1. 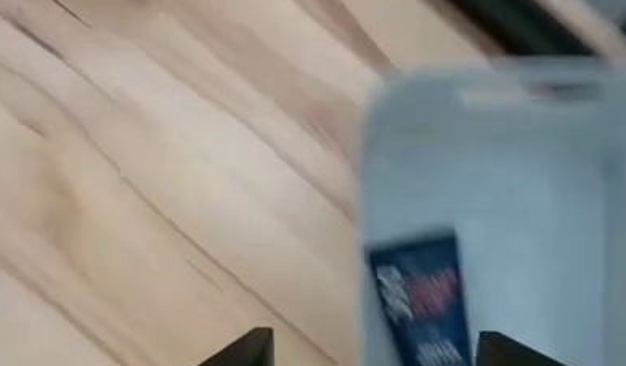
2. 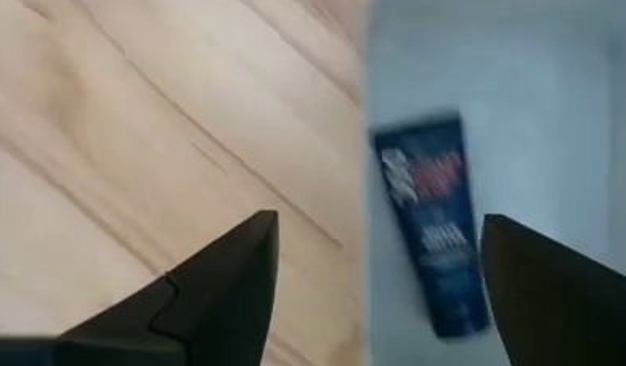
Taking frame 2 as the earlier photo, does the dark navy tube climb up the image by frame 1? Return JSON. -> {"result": "no"}
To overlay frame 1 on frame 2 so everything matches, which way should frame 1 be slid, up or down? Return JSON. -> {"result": "up"}
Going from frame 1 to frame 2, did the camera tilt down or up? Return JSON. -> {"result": "down"}
